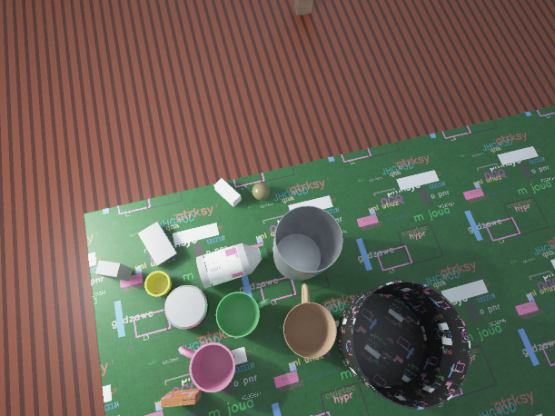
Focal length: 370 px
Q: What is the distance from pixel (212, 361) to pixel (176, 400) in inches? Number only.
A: 4
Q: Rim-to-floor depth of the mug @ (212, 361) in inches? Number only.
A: 3
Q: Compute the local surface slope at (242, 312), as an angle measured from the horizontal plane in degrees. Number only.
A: 0
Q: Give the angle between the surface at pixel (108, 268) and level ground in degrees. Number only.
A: 0
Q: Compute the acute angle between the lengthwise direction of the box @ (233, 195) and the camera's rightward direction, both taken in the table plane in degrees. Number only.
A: 43
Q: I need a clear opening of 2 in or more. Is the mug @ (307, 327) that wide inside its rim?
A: yep
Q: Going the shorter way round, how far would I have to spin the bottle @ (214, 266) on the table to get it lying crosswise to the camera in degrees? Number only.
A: 18
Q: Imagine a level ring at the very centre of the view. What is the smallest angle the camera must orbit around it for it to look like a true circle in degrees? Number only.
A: 18
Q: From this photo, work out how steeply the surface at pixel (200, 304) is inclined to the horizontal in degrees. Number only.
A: 2
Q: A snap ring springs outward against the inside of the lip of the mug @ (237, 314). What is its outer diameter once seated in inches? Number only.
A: 3
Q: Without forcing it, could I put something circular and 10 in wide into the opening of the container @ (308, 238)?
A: nope
